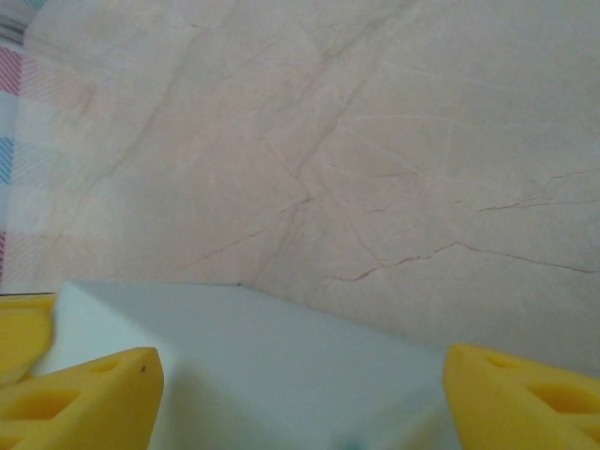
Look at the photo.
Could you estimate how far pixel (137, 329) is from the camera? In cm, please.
~11 cm.
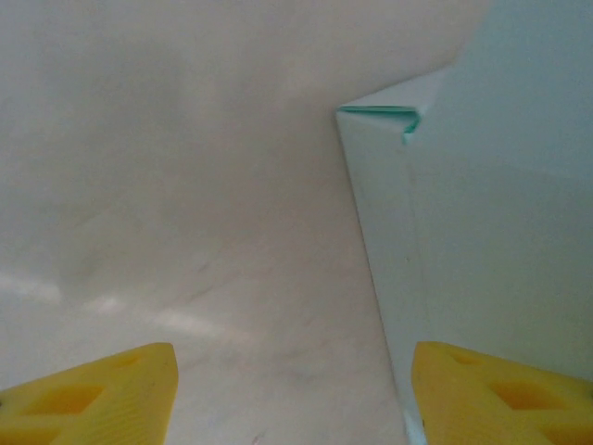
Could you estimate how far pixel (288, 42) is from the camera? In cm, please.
~11 cm.
